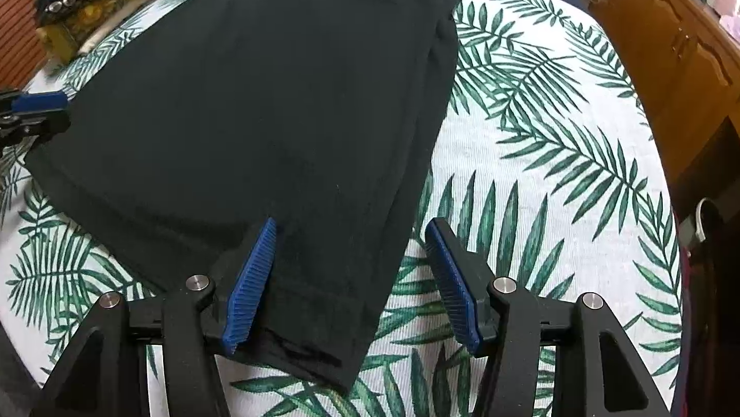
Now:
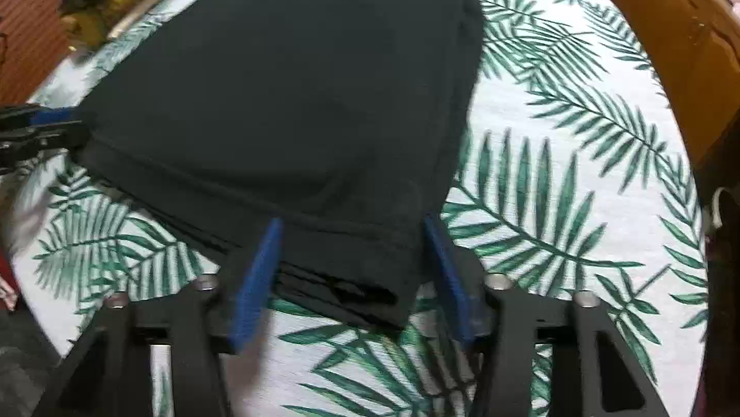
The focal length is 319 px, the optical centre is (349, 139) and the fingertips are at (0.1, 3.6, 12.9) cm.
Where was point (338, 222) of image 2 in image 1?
[283, 279]
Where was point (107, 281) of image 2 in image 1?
[73, 315]
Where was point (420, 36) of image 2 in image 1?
[383, 67]
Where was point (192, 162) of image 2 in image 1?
[144, 203]
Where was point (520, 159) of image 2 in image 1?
[484, 206]
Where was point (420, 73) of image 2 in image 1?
[379, 112]
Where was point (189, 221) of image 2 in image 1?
[141, 264]
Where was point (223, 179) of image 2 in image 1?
[172, 224]
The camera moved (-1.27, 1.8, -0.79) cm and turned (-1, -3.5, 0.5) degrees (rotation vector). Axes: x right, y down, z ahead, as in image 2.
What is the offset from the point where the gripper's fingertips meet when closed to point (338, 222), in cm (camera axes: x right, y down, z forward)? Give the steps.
Match in image 1: (283, 279)
Lens distortion: too large to triangulate
Estimated depth ≈ 11.7 cm
Right of the camera = (x − centre x) × depth / focal length = (338 − 349) × 11.7 / 319 = -0.4 cm
Down from the camera = (y − centre y) × depth / focal length = (222 − 139) × 11.7 / 319 = 3.0 cm
From the fingertips = (right, down, depth) − fingertips = (-0.4, 3.0, 11.7) − (0.1, 3.6, 12.9) = (-0.5, -0.6, -1.2) cm
Between the fingers? yes
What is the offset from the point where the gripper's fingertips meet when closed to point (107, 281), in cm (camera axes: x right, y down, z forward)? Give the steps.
Match in image 1: (73, 315)
Lens distortion: too large to triangulate
Estimated depth ≈ 11.6 cm
Right of the camera ≈ -12.5 cm
Down from the camera ≈ 7.3 cm
From the fingertips = (right, down, depth) − fingertips = (-12.5, 7.3, 11.6) − (0.1, 3.6, 12.9) = (-12.6, 3.7, -1.3) cm
Between the fingers? no
